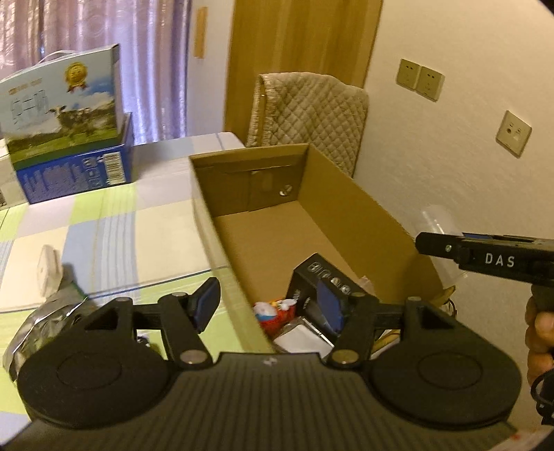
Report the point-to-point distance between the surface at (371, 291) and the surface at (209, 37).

92.7 cm

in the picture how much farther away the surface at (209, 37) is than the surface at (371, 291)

37.6 cm

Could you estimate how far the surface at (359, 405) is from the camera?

4.2 cm

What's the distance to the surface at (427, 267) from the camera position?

26.4 cm

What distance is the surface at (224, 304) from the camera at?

33.9 cm

